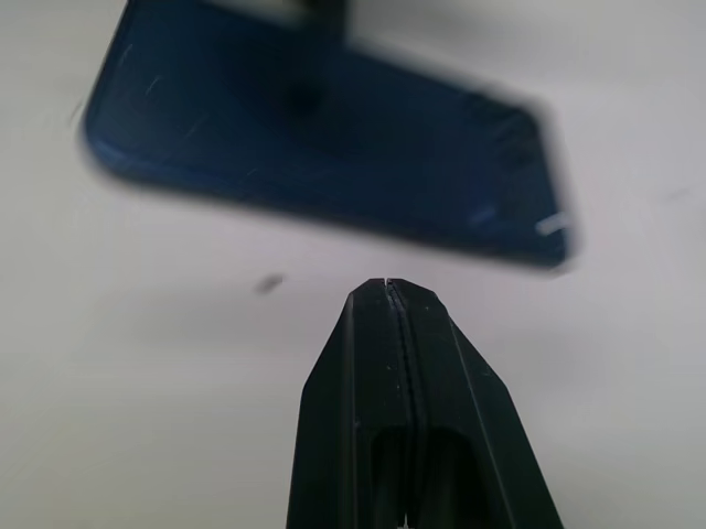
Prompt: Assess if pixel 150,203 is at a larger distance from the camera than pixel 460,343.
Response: Yes.

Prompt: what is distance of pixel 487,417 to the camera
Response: 6.1 cm.

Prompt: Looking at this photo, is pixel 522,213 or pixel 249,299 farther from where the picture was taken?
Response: Pixel 522,213.

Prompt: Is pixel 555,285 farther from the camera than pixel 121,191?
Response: Yes.

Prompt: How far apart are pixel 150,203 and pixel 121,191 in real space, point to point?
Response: 0.8 cm.

